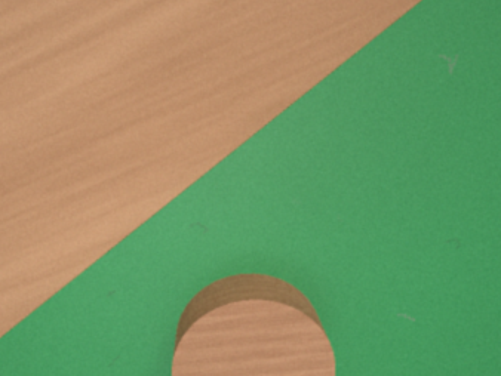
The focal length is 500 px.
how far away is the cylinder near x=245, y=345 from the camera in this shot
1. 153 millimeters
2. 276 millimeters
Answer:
1
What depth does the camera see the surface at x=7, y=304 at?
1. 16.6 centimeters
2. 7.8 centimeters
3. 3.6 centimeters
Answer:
1
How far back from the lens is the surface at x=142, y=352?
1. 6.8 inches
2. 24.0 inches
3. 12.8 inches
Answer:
1
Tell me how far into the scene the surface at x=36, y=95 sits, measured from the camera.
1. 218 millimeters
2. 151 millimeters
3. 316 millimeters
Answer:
2
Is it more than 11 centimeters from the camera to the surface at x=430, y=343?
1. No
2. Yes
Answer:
2
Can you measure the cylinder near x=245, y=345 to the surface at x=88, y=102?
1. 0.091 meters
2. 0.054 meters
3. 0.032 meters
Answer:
1
